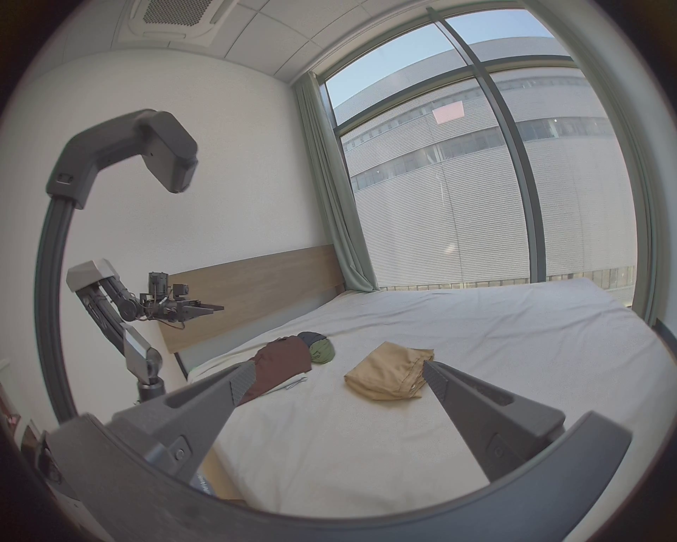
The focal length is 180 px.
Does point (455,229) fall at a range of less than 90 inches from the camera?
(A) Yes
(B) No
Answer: A
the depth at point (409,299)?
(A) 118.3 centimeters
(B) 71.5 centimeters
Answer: A
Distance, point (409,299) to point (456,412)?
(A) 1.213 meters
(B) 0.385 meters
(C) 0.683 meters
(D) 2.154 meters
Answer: A
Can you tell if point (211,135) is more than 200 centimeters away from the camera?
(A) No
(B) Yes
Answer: A
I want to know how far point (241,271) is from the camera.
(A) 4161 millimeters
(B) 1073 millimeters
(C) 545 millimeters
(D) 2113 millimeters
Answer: B
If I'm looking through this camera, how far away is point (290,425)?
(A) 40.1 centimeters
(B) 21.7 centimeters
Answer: A
